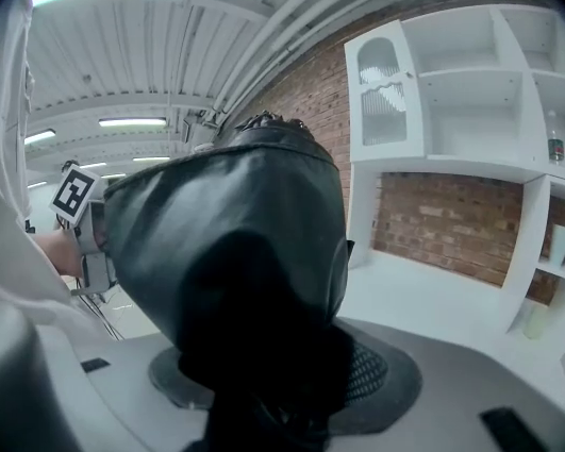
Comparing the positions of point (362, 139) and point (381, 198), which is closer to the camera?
point (362, 139)

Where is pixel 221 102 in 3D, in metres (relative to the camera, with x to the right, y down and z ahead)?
(-0.867, -1.813, 1.996)

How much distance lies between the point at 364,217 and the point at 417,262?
0.347m

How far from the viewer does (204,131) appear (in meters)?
3.022

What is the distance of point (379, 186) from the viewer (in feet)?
2.724

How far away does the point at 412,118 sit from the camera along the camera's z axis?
0.411 m

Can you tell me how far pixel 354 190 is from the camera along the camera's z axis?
66.8 centimetres

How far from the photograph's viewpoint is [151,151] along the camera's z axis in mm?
3576

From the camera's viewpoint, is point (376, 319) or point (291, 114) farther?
point (291, 114)

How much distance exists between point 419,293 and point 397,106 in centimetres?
70.3

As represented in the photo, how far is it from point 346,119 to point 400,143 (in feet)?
2.110

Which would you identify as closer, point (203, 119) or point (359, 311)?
point (359, 311)

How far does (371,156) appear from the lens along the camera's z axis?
557 mm

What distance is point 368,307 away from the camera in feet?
1.479

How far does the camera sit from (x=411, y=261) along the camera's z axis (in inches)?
26.05

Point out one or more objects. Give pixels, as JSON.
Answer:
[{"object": "umbrella", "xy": [247, 257]}]

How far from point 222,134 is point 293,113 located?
234.1cm

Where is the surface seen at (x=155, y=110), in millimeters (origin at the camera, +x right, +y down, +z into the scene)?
(-2307, -2200, 2212)
